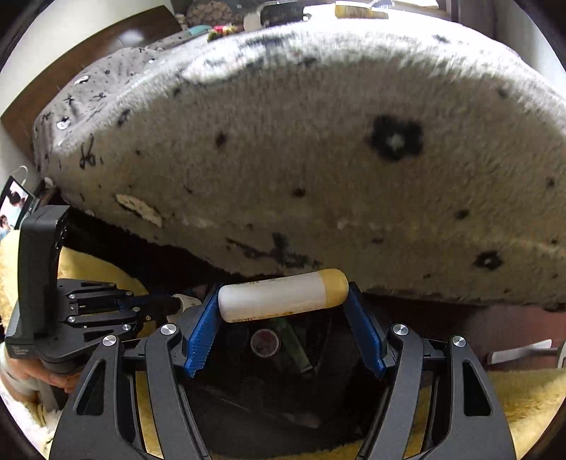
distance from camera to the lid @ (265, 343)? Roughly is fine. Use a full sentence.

The photo places the lid @ (265, 343) at a depth of 45 cm.

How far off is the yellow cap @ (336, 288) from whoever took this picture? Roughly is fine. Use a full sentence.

The depth of the yellow cap @ (336, 288) is 10 cm.

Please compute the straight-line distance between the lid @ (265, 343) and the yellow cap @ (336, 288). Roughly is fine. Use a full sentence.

In the real scene, the lid @ (265, 343) and the yellow cap @ (336, 288) are separated by 41 cm, point to point.

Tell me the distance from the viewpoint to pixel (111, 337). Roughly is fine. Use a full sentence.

Relative to the camera, pixel (111, 337) sits at a depth of 6 cm.

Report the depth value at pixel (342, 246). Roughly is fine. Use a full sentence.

The camera sees pixel (342, 246) at a depth of 16 cm.

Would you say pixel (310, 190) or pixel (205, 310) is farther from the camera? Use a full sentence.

Checking pixel (310, 190) against pixel (205, 310), the farther from the camera turns out to be pixel (310, 190).

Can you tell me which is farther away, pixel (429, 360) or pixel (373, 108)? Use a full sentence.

Between pixel (429, 360) and pixel (373, 108), the one lying at greater depth is pixel (373, 108).

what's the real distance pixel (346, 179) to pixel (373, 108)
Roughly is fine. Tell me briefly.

Straight-line distance, pixel (346, 179) to pixel (373, 108): 4 cm.

